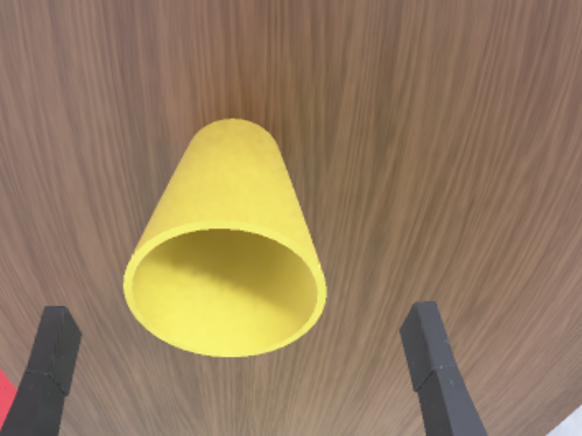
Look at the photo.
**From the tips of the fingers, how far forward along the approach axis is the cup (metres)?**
0.058

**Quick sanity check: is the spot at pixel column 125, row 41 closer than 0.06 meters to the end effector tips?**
No.

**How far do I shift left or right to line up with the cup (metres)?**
0.005 to the left

